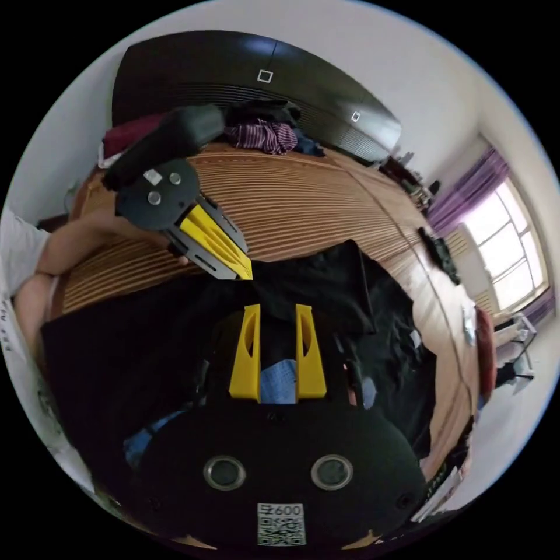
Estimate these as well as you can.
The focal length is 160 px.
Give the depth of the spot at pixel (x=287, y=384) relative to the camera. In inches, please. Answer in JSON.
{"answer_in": 9.4}

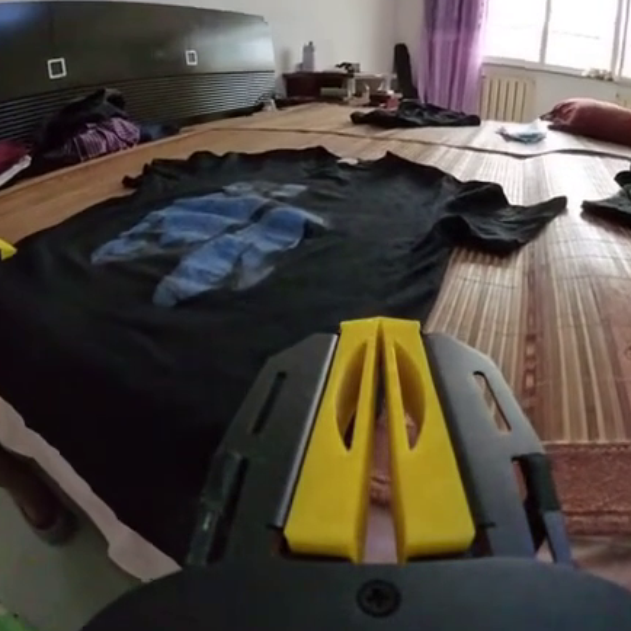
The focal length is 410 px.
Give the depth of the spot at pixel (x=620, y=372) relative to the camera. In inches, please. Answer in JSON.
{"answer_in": 11.5}

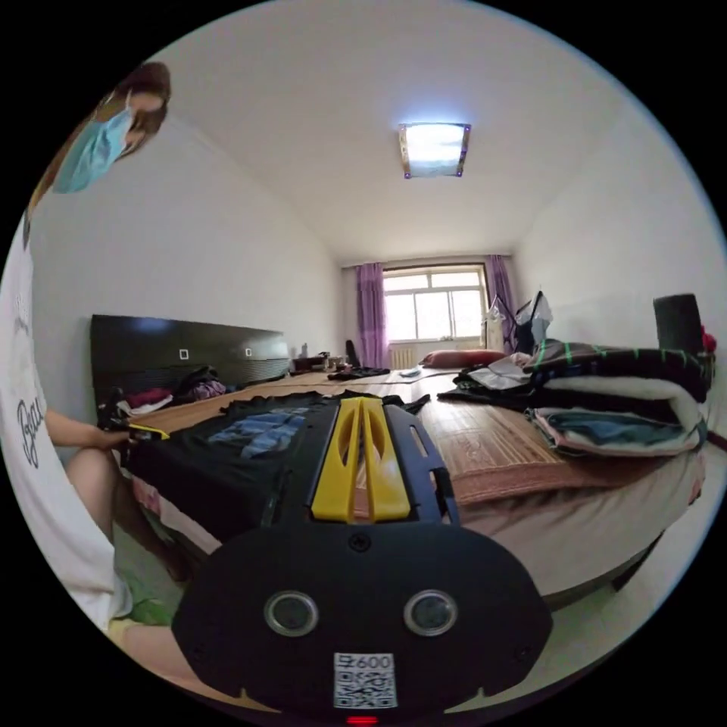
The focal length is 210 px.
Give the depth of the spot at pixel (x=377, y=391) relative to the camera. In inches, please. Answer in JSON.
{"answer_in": 50.0}

